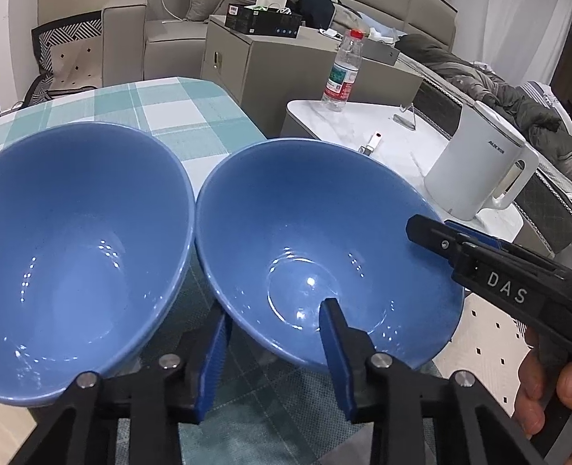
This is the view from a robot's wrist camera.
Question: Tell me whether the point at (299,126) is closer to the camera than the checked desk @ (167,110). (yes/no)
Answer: No.

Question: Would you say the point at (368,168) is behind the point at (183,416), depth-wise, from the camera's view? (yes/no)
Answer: Yes.

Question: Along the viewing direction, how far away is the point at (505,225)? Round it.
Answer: Roughly 60 cm.

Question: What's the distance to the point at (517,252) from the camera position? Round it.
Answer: Roughly 15 cm.

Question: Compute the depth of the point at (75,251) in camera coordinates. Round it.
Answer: Roughly 16 cm.

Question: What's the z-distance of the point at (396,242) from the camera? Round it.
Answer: Roughly 20 cm.

